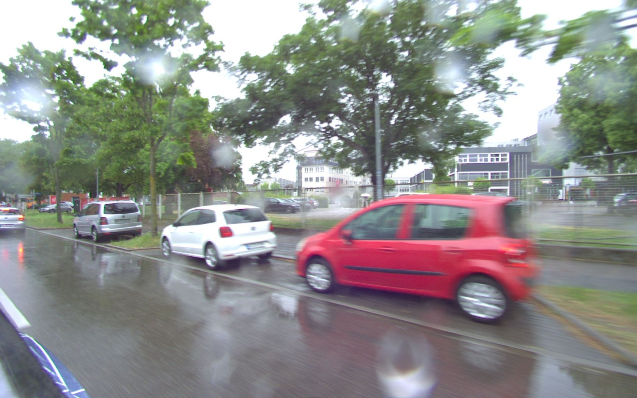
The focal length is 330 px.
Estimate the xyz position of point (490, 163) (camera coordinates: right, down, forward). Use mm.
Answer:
(36980, -6967, 69344)

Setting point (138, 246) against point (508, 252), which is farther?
point (138, 246)

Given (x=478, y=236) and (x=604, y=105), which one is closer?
(x=478, y=236)

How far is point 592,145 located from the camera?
73.2 feet

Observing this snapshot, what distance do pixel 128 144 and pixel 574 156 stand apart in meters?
32.4

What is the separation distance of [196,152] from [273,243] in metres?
6.13

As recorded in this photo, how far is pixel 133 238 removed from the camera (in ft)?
42.3

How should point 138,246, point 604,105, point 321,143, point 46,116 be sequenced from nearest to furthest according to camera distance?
point 138,246 → point 321,143 → point 46,116 → point 604,105

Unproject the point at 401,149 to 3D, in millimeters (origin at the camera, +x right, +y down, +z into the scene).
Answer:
(3920, -2096, 14678)

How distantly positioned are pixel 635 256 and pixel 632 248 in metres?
0.18

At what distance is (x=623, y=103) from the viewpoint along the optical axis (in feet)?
64.8

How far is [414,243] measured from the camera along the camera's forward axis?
4537 millimetres

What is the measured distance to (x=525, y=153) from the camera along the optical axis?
2690 inches

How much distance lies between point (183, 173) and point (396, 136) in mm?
15496

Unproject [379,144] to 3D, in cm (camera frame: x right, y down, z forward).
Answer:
(238, -188, 1192)

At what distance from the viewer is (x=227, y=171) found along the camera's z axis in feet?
76.6

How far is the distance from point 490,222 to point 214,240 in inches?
216

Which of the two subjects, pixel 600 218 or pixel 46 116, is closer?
pixel 600 218

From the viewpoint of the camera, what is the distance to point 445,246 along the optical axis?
429 cm

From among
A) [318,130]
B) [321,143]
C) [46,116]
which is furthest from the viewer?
[46,116]

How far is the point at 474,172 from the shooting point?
69681 mm

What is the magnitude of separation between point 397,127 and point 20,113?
68.8 ft

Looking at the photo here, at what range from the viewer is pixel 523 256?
12.7 feet
